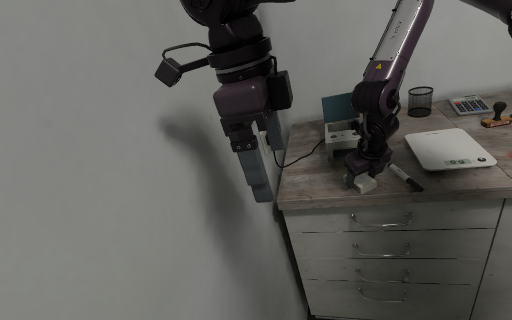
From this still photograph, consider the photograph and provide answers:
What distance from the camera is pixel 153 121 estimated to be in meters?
0.348

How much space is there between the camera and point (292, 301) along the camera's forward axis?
3.323ft

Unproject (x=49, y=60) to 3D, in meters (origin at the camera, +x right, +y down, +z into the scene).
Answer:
(-0.186, -0.090, 0.226)

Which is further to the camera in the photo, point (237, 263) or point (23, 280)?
point (237, 263)

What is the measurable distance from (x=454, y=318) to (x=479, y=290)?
195 mm

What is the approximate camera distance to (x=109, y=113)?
0.281 m

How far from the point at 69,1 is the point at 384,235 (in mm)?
914

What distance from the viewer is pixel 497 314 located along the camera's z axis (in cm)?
90.2

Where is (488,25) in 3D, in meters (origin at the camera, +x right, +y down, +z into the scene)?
(0.837, -0.484, 0.903)

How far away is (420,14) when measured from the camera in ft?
1.616

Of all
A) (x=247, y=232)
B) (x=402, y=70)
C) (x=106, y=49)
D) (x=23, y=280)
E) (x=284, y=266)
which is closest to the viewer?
(x=23, y=280)

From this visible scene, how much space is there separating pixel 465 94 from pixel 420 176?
23.74 inches

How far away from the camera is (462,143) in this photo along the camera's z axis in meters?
0.759

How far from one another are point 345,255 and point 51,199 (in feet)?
2.942

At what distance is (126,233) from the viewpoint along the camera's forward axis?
284 millimetres

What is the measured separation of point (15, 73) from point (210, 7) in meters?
0.167

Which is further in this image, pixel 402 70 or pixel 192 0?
pixel 402 70

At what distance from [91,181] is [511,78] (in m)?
1.406

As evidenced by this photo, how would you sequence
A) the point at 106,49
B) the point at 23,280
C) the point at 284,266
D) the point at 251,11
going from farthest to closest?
the point at 284,266, the point at 106,49, the point at 251,11, the point at 23,280

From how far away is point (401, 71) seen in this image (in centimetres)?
50.6

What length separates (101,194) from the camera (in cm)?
26.0

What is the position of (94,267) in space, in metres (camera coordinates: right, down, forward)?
(-0.157, 0.105, 0.244)

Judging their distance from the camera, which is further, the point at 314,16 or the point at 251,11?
the point at 314,16
